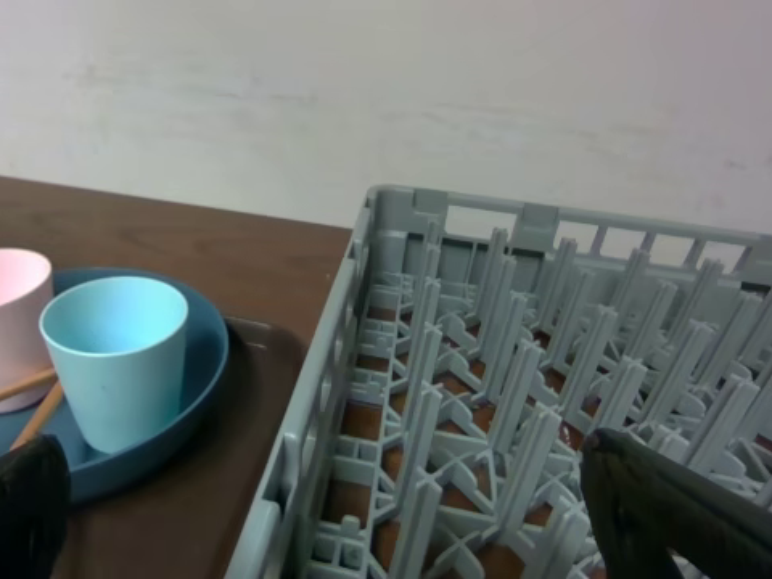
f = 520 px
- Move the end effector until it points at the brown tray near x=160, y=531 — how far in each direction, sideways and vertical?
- Left: 8.0 cm, down: 15.4 cm.
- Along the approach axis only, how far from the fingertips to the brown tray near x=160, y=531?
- 11.9 cm.
